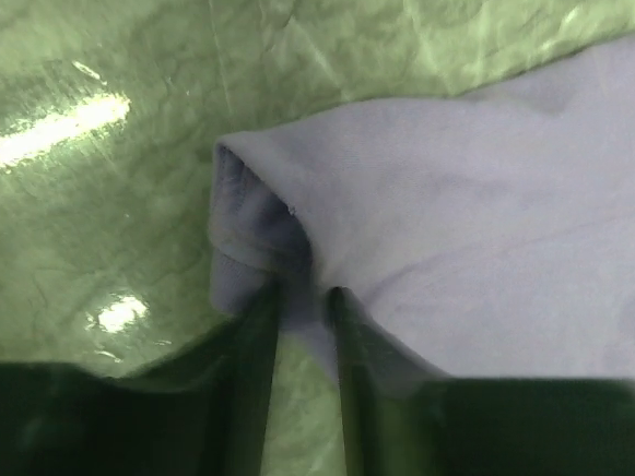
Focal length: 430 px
Prompt: Which is closest to the camera between the spot at pixel (502, 123) and the spot at pixel (474, 334)?
(A) the spot at pixel (474, 334) (B) the spot at pixel (502, 123)
Response: (B)

Prompt: Is the spot at pixel (142, 72) more in the foreground than the spot at pixel (286, 443)?
(A) Yes (B) No
Response: (A)

Prompt: Which one is closer to the lens, the spot at pixel (627, 98) or the spot at pixel (208, 69), in this image?
(A) the spot at pixel (627, 98) (B) the spot at pixel (208, 69)
Response: (B)

